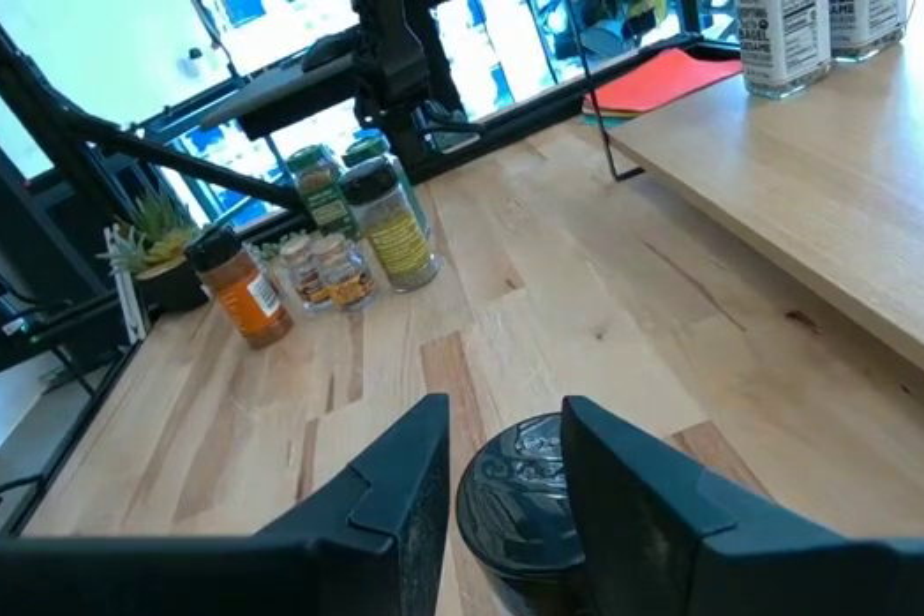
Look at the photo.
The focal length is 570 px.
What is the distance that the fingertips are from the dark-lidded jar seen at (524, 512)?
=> 2.5 centimetres
